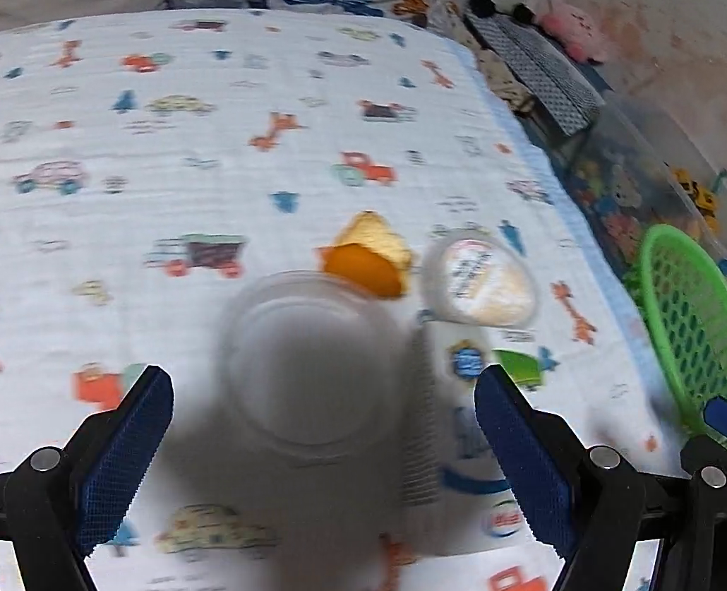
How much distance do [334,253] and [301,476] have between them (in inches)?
4.43

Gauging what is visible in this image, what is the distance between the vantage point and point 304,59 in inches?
14.32

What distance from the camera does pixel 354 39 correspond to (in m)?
0.413

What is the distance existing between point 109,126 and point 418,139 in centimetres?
24.4

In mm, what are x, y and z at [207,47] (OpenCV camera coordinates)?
(-141, -227, 335)

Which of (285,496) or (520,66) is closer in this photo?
(285,496)

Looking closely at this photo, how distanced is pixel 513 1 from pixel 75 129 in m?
1.216

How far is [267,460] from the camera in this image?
7.33 inches

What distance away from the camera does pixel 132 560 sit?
14.3 centimetres

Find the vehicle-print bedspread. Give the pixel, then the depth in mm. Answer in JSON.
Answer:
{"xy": [109, 197], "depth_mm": 227}

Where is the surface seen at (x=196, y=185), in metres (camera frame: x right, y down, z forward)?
(-0.104, -0.068, 0.251)

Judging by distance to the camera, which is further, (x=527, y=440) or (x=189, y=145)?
(x=189, y=145)

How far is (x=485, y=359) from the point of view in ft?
0.650

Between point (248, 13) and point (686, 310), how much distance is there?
64.2 cm

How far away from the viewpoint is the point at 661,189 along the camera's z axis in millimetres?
687

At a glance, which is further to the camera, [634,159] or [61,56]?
[634,159]

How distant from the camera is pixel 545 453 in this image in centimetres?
8.0

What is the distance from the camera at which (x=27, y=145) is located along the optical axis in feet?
0.735
